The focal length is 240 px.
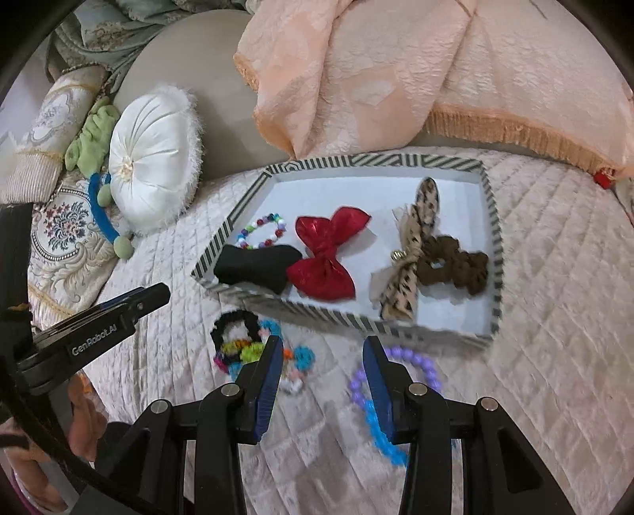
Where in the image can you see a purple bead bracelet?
[420,363]

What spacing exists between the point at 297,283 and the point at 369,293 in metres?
0.07

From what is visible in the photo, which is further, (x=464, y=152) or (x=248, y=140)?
(x=248, y=140)

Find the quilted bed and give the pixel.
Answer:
(555, 317)

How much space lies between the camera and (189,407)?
0.07 meters

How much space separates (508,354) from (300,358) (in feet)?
0.59

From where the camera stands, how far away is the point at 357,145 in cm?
36.5

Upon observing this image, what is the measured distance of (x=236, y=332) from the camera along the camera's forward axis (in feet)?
0.83

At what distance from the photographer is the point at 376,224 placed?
27.0cm

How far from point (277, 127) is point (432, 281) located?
0.39 metres

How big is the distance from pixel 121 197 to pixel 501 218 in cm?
79.7

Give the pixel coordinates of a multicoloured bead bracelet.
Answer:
(262, 232)

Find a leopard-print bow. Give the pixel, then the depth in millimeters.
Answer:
(412,269), 197 millimeters

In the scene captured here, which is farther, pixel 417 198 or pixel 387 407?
pixel 417 198

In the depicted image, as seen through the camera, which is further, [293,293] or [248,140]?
[248,140]

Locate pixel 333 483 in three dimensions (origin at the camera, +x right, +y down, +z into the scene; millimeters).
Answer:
(11, 154, 139)

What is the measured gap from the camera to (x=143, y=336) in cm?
30.9

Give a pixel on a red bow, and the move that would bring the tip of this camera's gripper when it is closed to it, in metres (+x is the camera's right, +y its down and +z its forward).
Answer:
(327, 258), offset (0.007, -0.060, 0.115)

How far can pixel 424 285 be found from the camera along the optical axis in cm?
19.7

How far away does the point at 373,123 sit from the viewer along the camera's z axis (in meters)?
0.33

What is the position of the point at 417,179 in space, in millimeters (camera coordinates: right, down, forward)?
(133, -137, 290)

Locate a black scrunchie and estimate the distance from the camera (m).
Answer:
(231, 318), 0.253 m

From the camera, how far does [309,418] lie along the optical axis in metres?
0.18
